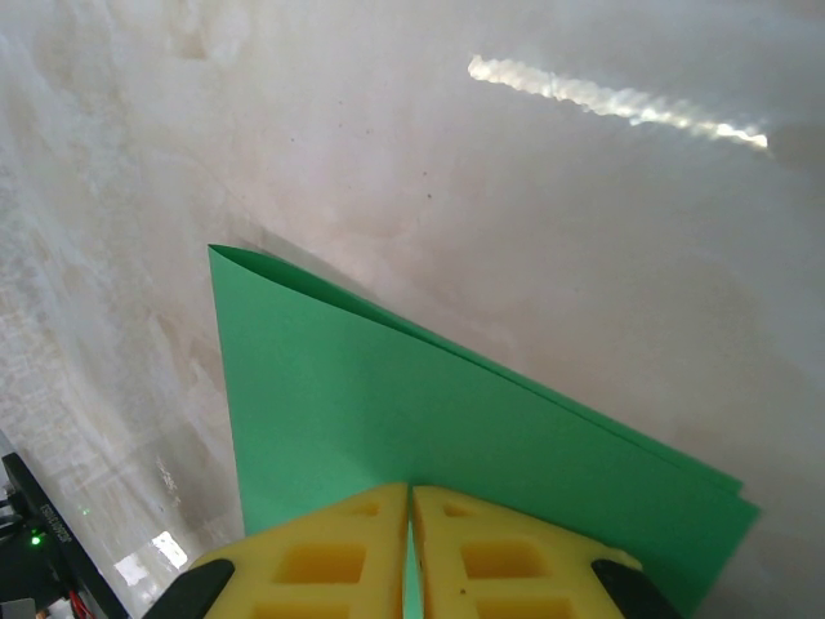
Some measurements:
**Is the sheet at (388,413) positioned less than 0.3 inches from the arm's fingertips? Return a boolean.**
false

